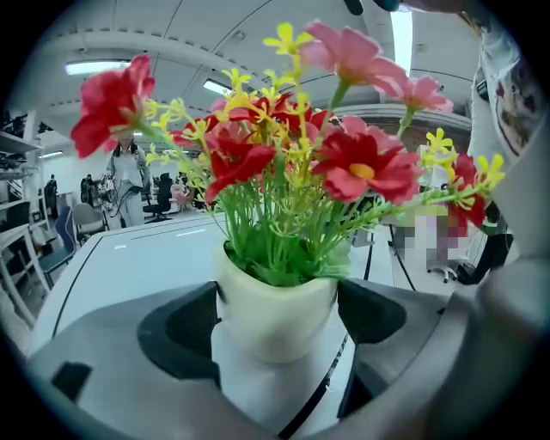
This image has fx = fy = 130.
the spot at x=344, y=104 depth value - 7.1 feet
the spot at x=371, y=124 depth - 6.6 feet
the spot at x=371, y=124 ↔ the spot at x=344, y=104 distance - 2.5 feet
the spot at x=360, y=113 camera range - 6.4 feet
